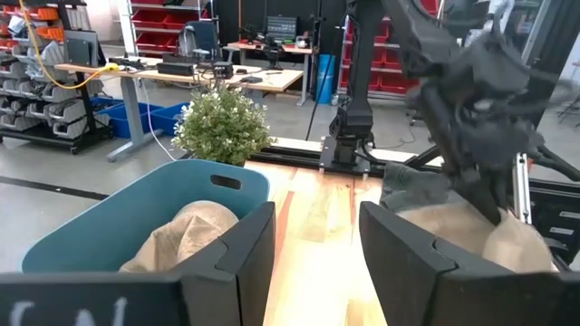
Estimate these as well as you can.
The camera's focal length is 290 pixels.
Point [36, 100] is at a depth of 246 centimeters.
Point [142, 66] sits 222 centimeters from the camera.
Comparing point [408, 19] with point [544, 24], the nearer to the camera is point [408, 19].
